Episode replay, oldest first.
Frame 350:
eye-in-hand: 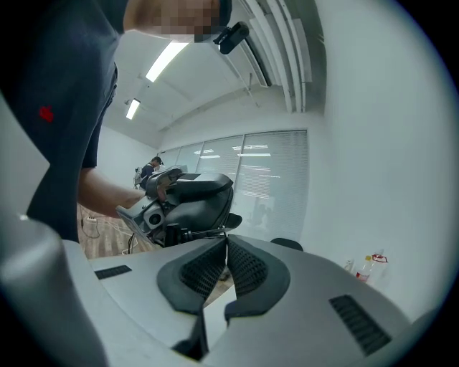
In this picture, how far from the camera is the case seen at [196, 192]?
The case seen at [196, 192] sits about 0.13 m away.

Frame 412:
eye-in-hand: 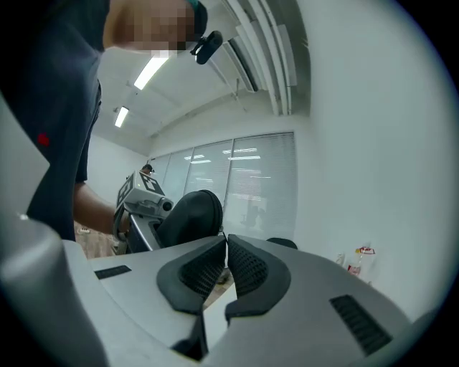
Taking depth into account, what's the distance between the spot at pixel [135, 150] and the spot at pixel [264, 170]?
Just about 4.66 m.

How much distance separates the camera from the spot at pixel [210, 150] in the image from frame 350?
That's 2.41 m.

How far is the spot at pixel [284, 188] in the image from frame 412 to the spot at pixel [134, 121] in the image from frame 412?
Somewhere around 4.81 m.

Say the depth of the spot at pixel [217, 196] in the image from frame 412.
Roughly 1.95 m.

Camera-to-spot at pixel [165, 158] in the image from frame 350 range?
It's roughly 3.62 m from the lens.

